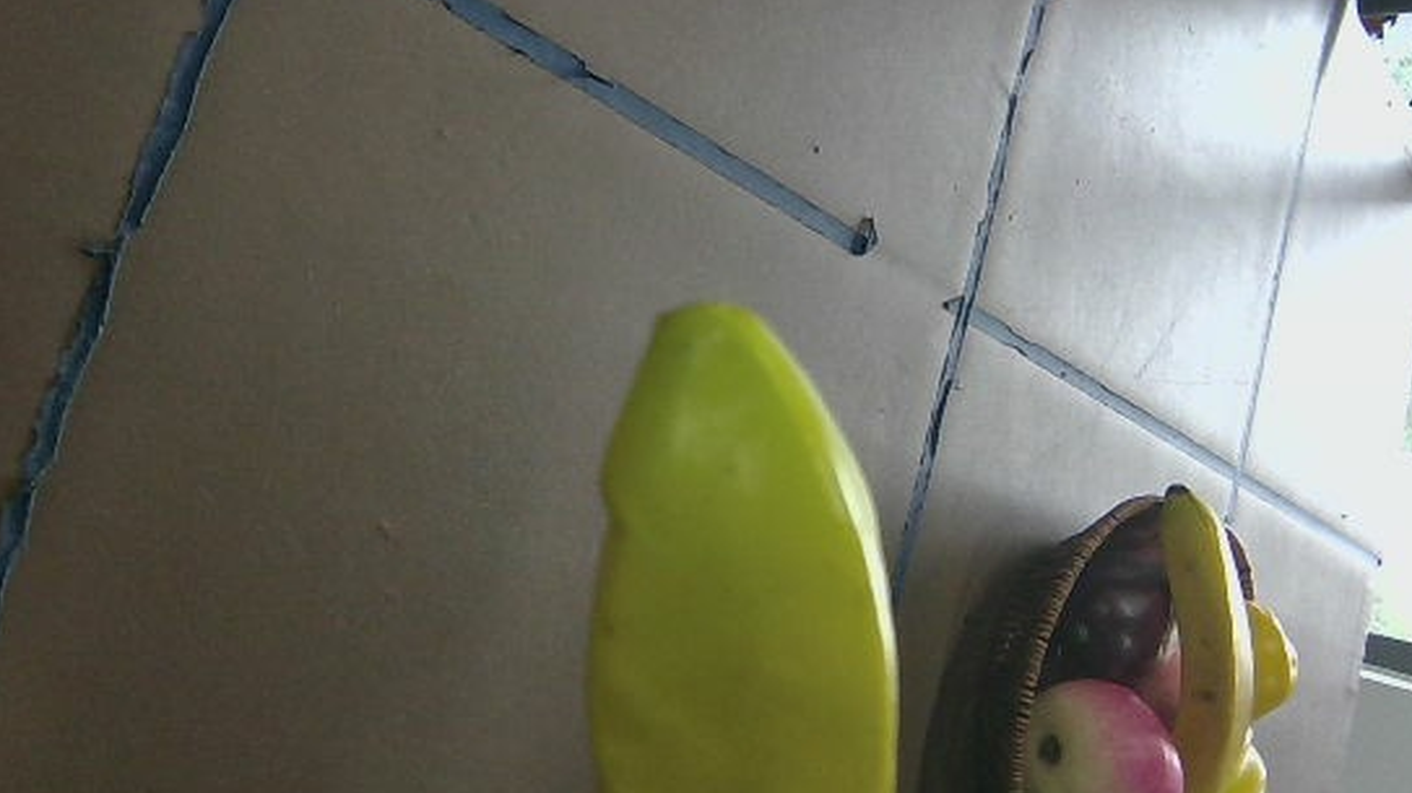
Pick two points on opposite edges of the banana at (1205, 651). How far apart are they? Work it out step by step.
True span ≈ 3.7 cm
Edges: (1181, 653), (1251, 649)
Apparent span = sqrt((1251 - 1181)^2 + (653 - 649)^2) = 70 px
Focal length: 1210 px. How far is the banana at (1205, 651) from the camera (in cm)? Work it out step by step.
Depth = focal length * true span / apparent span = 1210 * 3.7 / 70 = 64.0 cm
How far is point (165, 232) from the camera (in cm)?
32.1
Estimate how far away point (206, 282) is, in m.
0.330
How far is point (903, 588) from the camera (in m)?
0.574
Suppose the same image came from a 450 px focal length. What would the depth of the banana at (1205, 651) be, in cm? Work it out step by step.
Depth = focal length * true span / apparent span = 450 * 3.7 / 70 = 23.8 cm
